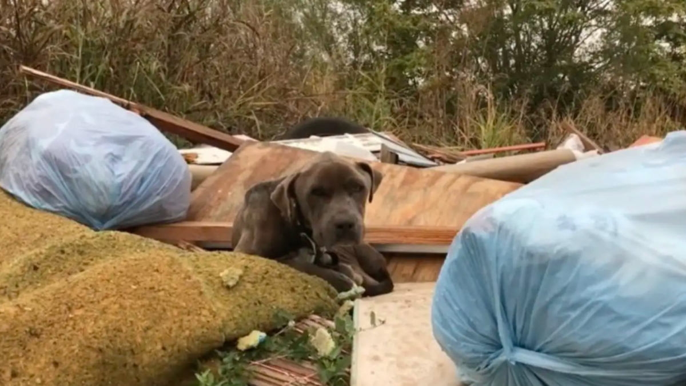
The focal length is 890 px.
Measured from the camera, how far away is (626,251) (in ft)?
6.34

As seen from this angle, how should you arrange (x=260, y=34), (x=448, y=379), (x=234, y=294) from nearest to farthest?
(x=448, y=379) → (x=234, y=294) → (x=260, y=34)

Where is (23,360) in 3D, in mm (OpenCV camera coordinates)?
(-927, 486, 2574)

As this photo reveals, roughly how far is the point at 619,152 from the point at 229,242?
222cm

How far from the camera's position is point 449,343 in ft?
7.16

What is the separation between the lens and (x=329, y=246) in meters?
3.49

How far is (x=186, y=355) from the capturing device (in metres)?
2.71

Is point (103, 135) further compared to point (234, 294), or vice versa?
point (103, 135)

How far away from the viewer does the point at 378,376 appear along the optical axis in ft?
8.14

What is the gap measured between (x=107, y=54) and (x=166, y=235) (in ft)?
9.74

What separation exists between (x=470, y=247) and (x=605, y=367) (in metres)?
0.42

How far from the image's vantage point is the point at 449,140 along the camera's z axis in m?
8.70

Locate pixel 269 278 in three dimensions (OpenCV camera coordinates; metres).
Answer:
(-0.27, 0.31, 3.22)

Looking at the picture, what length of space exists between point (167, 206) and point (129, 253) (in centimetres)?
106

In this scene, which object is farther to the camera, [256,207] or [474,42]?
[474,42]

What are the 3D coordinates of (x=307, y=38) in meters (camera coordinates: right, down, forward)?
(-0.40, -1.73, 9.95)

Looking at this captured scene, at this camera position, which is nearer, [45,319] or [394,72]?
[45,319]

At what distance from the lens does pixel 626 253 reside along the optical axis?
6.33 feet

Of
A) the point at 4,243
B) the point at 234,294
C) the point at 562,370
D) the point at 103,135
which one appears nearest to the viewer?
the point at 562,370

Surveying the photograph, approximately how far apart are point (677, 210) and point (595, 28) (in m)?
8.80

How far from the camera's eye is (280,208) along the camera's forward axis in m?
3.62

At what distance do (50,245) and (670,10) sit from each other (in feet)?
29.8

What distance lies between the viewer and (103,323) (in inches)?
105
